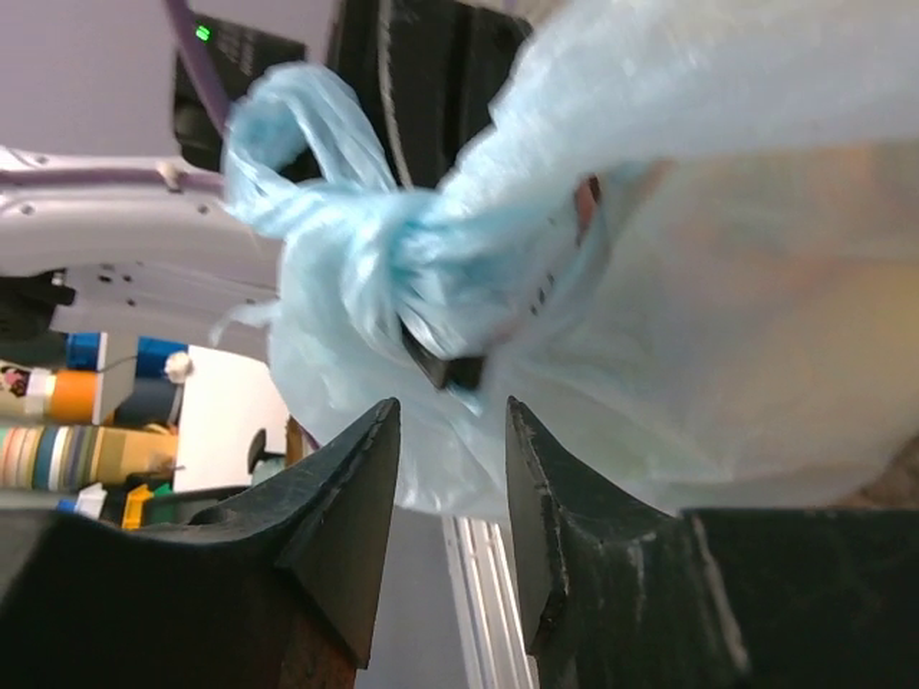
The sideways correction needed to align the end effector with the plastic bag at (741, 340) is 4 inches right.
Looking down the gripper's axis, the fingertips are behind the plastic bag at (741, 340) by 2 inches.
